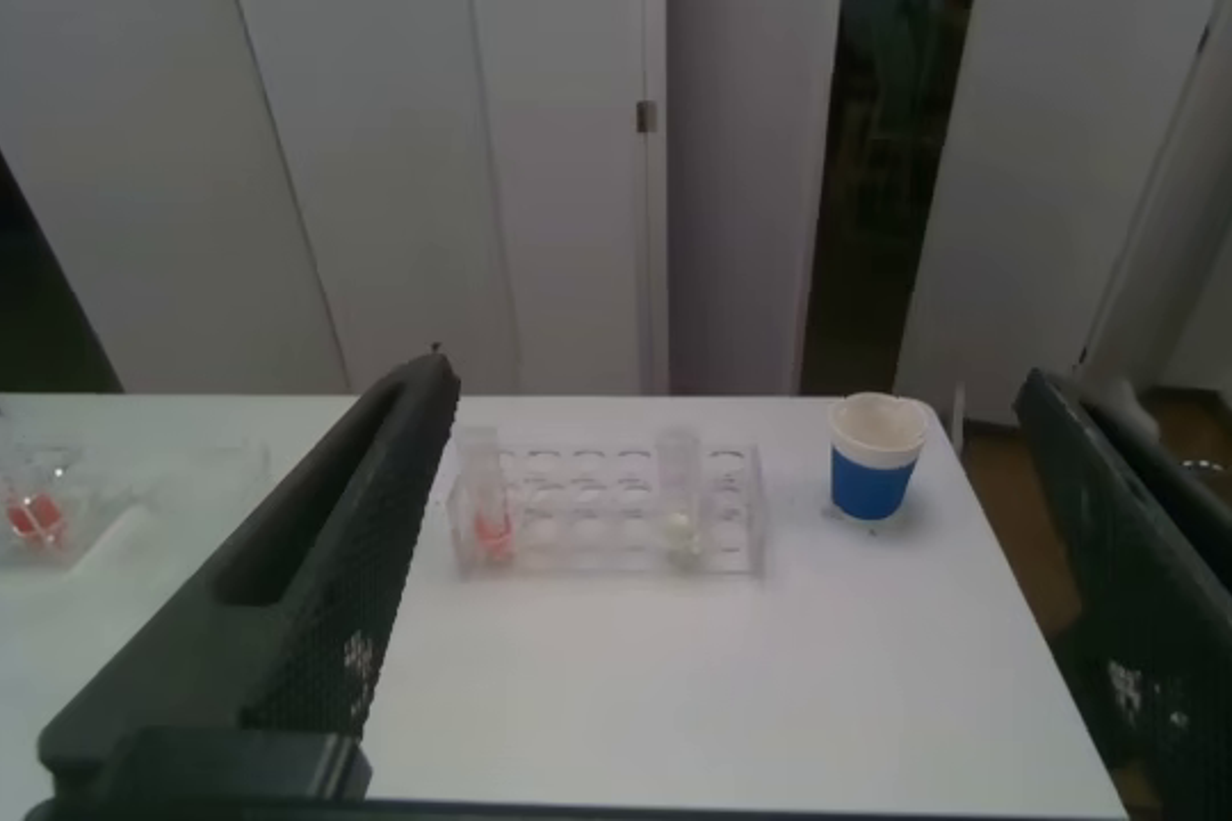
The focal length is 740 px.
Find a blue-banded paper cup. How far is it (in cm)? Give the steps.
Location: (879, 423)
Endpoints: (879, 395), (879, 518)
Size in pixels = 518 - 395 = 123 px
True size ≈ 10.2 cm
Depth = focal length * true size / size in pixels = 740 * 10.2 / 123 = 61.4 cm
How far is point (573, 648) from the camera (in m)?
0.53
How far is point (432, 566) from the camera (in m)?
0.59
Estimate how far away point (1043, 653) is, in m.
0.52
